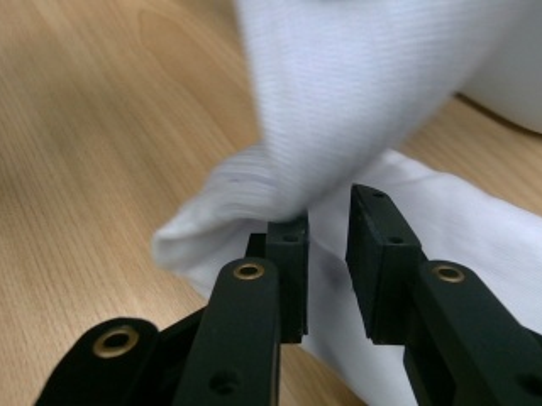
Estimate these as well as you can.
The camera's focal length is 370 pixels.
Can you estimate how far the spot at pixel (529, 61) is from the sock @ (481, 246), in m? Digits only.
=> 0.068
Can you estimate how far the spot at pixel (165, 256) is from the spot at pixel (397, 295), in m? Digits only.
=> 0.074
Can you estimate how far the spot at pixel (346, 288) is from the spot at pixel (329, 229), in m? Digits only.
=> 0.021
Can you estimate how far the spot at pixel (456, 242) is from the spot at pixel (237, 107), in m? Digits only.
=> 0.108
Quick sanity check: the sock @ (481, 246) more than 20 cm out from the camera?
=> nope
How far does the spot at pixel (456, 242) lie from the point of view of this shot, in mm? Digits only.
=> 112
